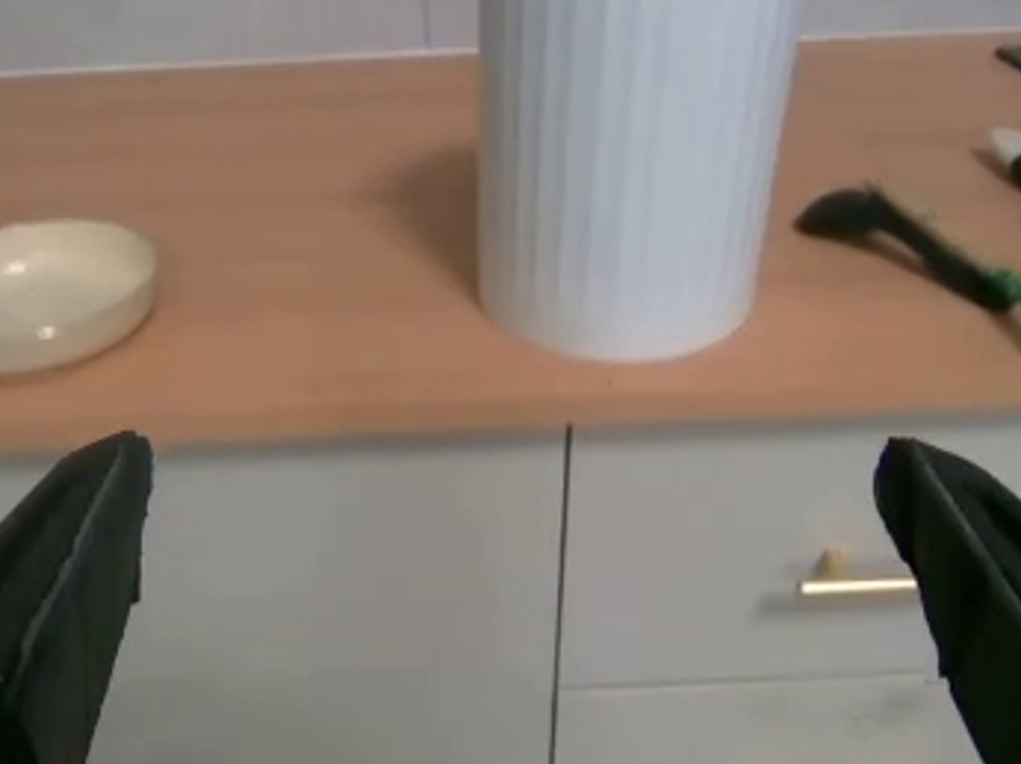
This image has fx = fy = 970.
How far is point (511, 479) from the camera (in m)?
0.484
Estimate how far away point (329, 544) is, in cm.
51.1
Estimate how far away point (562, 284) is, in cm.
44.0
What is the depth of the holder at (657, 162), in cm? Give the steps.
Actual size ≈ 13.1 cm
Edge pixels: (479, 162), (777, 162)
Size in the image = 777 - 479 = 298 px
Depth = focal length × actual size / size in the image = 970 × 13.1 / 298 = 42.6 cm
